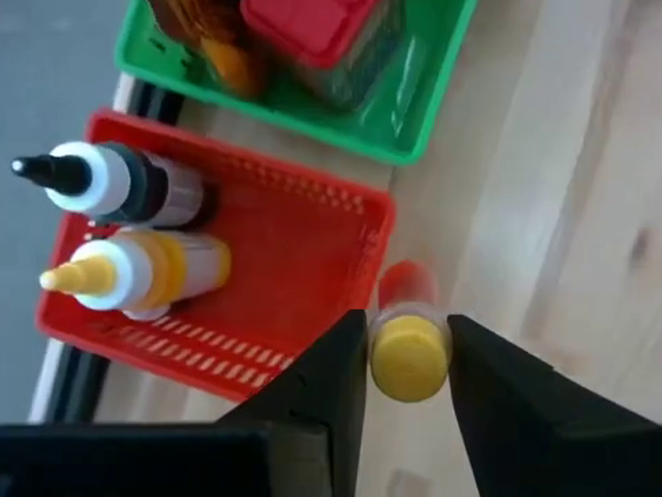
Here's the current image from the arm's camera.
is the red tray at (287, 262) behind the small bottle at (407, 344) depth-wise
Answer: yes
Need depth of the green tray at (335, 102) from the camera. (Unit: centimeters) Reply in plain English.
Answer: Relative to the camera, the green tray at (335, 102) sits at a depth of 23.6 centimeters.
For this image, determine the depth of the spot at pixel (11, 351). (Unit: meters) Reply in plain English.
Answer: The camera is separated from the spot at pixel (11, 351) by 1.226 meters.
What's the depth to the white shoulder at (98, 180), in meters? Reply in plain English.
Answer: Looking through the camera, the white shoulder at (98, 180) is about 0.177 meters away.
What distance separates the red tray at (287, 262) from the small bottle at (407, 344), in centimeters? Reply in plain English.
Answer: Taking depth into account, the red tray at (287, 262) and the small bottle at (407, 344) are 18.0 centimeters apart.
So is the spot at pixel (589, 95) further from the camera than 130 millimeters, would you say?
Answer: yes
